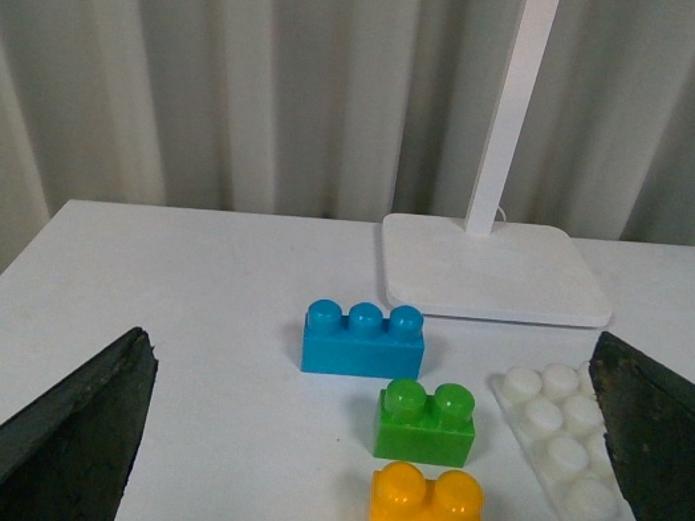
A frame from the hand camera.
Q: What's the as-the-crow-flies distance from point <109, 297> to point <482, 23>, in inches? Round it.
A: Somewhere around 19 in.
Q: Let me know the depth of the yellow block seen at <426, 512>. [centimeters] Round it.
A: 30 cm.
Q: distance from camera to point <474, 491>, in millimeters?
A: Its depth is about 300 mm.
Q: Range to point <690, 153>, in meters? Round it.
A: Its depth is about 0.69 m.
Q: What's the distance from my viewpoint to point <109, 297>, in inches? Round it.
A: Estimated at 20 in.
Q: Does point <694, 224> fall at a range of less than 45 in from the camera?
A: yes
